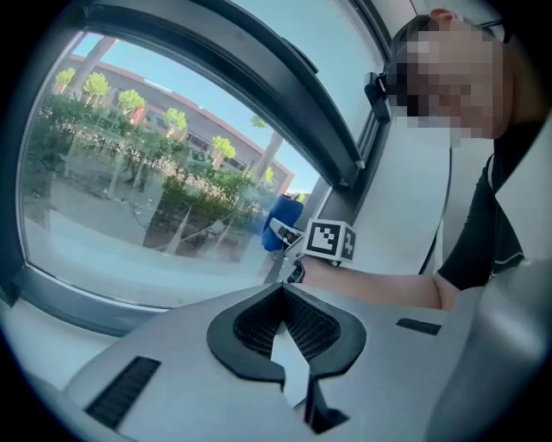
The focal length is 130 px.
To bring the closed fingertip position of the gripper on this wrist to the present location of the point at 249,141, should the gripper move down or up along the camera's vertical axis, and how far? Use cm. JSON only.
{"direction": "up", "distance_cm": 24.3}

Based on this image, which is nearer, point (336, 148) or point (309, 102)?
point (309, 102)

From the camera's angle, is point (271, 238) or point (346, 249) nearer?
point (346, 249)

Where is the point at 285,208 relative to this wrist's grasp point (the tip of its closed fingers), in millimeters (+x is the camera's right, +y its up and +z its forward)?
(9, 83, 205)

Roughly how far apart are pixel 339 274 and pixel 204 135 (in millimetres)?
377

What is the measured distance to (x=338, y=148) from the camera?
12.45 inches

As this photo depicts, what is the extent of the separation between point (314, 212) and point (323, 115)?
324mm

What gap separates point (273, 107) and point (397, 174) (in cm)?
45.2

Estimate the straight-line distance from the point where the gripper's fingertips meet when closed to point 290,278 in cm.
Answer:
15.4

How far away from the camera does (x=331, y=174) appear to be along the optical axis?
0.415 meters

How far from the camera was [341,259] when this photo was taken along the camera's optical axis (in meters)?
0.193

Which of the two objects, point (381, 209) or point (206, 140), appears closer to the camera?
point (206, 140)

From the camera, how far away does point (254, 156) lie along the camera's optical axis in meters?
0.305

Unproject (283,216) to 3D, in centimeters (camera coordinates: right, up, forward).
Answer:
(1.1, 1.1, 31.9)

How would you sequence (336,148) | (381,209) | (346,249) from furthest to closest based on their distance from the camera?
(381,209) → (336,148) → (346,249)

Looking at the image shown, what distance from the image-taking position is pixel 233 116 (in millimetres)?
233

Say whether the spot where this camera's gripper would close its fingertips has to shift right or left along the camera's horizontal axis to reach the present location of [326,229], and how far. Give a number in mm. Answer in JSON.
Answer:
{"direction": "right", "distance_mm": 72}

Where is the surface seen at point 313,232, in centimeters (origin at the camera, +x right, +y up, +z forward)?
(6.0, -2.1, 22.1)

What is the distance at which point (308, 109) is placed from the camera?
0.735 ft

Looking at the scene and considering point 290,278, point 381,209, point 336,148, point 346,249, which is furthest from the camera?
point 381,209

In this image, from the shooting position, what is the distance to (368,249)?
368mm

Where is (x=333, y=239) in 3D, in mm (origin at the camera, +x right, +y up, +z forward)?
(87, -31, 199)

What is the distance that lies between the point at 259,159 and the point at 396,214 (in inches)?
17.63

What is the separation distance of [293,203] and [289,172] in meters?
0.124

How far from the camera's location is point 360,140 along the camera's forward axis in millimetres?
387

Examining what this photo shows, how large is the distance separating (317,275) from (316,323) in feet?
0.528

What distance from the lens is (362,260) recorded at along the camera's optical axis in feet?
1.219
